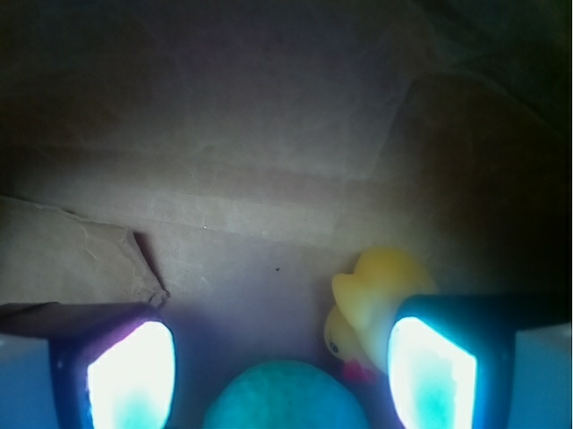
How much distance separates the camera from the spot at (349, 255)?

3.2 inches

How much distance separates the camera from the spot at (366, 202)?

3.2 inches

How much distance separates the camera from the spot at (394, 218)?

3.2 inches

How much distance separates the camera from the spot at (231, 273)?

3.1 inches

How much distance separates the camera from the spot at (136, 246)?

3.2 inches

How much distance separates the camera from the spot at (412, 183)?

3.2 inches

